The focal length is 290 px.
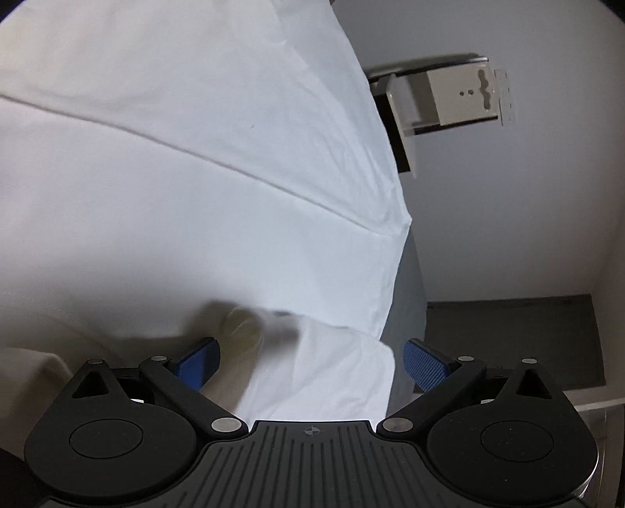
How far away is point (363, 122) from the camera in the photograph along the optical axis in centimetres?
36.9

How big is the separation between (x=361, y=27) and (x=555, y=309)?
8.910ft

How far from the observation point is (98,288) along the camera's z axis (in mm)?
91

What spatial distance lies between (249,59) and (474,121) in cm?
159.0

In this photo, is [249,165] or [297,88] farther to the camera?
[297,88]

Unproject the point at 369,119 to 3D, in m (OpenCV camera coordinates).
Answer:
(0.091, -0.229, 0.393)

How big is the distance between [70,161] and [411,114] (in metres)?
1.686

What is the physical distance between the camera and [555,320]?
1916 mm

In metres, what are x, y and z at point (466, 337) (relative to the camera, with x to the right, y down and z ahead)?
(1.397, 0.583, 2.292)

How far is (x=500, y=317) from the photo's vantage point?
88.30 inches

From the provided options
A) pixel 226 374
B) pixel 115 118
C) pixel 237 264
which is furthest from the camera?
pixel 237 264

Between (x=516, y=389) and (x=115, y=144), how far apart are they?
17.0cm

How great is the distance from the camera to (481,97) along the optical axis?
1.135 meters

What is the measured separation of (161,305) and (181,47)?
0.139 metres

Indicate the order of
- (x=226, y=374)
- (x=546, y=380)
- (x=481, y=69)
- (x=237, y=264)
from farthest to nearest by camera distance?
(x=481, y=69)
(x=237, y=264)
(x=226, y=374)
(x=546, y=380)

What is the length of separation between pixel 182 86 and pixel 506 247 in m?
2.391

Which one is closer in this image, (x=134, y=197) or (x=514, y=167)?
(x=134, y=197)

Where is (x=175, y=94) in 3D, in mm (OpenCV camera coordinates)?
(-67, -89, 117)

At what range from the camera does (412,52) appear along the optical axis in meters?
1.130

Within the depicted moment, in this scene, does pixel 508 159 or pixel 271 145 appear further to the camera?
pixel 508 159

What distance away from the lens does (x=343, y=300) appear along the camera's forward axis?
0.930 feet

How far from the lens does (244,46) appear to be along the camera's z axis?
0.159m

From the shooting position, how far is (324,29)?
0.912 feet
